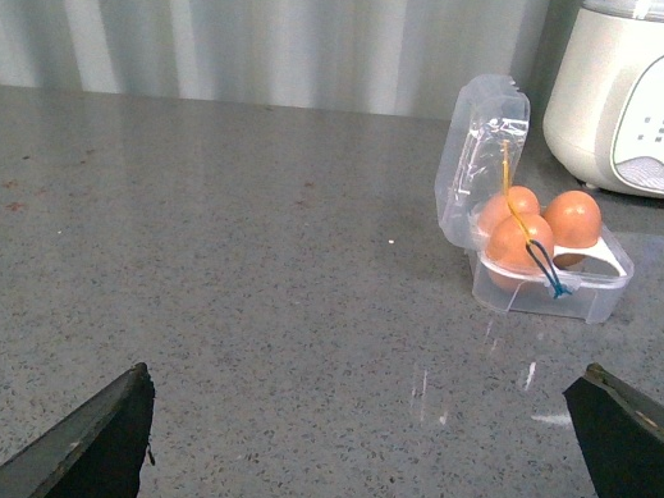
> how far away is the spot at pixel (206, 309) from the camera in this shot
33.0 centimeters
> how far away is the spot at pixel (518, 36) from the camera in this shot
71.0 centimeters
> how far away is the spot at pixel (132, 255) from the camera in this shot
38.1 centimeters
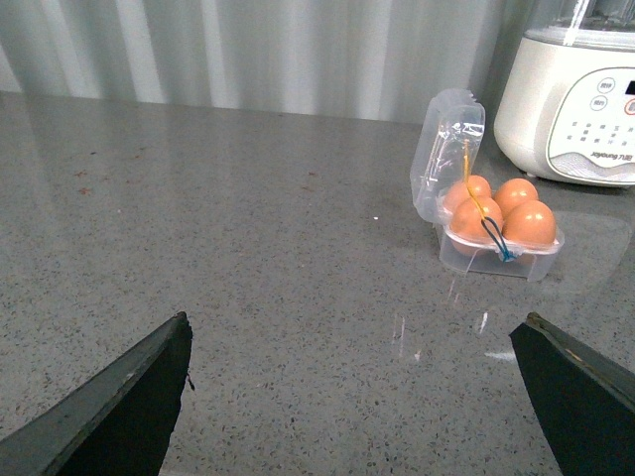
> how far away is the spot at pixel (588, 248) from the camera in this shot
39.2 centimeters
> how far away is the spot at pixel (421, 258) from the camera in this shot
36.1 centimeters
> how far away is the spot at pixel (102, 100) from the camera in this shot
78.1 centimeters
